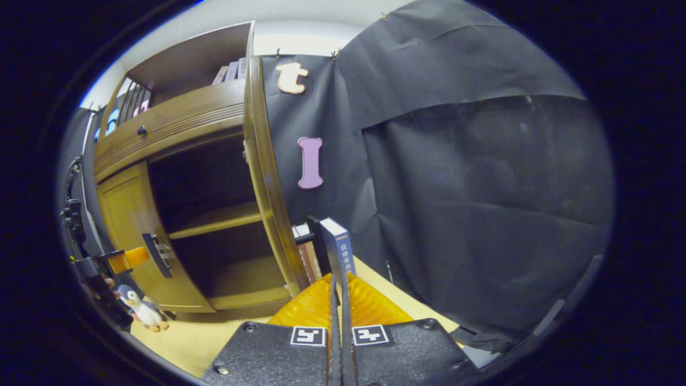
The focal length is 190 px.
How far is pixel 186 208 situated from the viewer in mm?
578

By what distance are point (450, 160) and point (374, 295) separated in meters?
0.631

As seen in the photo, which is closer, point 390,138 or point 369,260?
point 390,138

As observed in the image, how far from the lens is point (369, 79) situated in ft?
2.784

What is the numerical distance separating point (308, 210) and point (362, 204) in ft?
1.100

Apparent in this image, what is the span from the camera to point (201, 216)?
1.564 ft

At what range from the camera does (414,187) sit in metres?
0.771

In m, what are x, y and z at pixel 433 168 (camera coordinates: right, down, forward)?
(0.348, -0.107, 0.660)

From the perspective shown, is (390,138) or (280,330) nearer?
(280,330)

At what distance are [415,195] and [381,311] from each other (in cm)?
76.1

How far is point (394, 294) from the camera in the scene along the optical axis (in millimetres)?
476

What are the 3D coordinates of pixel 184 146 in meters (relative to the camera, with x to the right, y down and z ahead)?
(-0.354, -0.127, 0.298)

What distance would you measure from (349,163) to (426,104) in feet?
2.114

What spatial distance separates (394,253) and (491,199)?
0.740 meters

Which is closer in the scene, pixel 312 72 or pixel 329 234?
pixel 329 234

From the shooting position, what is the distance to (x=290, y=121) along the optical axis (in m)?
1.005

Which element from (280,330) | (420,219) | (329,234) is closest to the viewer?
(280,330)

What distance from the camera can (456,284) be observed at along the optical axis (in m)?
0.607

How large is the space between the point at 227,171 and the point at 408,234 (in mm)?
894

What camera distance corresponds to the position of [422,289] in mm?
819

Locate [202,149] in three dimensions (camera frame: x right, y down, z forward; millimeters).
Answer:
(-372, -138, 386)

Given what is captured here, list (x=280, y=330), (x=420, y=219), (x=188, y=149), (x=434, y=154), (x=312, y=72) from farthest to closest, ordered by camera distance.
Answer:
(x=312, y=72)
(x=420, y=219)
(x=434, y=154)
(x=188, y=149)
(x=280, y=330)

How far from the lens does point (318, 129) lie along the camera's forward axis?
3.506 ft
